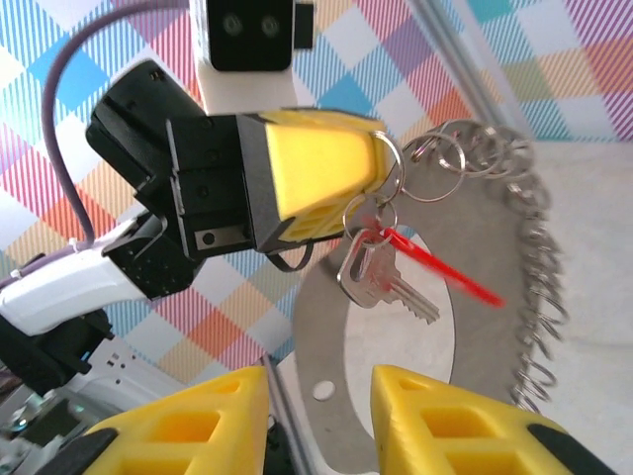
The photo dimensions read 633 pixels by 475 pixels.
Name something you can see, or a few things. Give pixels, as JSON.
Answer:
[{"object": "red tag", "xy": [440, 265]}, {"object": "silver key", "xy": [381, 279]}]

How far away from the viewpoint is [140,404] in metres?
0.472

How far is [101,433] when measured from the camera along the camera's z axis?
63mm

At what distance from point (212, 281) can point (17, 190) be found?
37.3cm

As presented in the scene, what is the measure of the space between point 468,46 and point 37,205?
87.4cm

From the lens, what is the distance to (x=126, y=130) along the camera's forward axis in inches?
9.00

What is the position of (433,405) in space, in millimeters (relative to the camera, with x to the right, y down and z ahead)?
(22, 30, 71)

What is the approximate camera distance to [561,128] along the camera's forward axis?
0.743 meters

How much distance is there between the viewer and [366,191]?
13.2 centimetres

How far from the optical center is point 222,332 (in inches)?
32.72

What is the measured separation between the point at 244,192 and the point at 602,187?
24.52 inches

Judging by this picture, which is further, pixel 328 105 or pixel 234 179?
pixel 328 105

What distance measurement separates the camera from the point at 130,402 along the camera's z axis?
1.520ft

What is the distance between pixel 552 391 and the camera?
1.395 feet

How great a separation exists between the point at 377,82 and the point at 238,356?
0.654m

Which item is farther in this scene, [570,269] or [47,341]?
[570,269]

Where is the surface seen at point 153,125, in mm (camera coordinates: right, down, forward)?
(-94, -67, 229)

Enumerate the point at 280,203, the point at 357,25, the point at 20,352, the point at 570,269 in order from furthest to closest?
the point at 357,25 > the point at 570,269 > the point at 20,352 > the point at 280,203
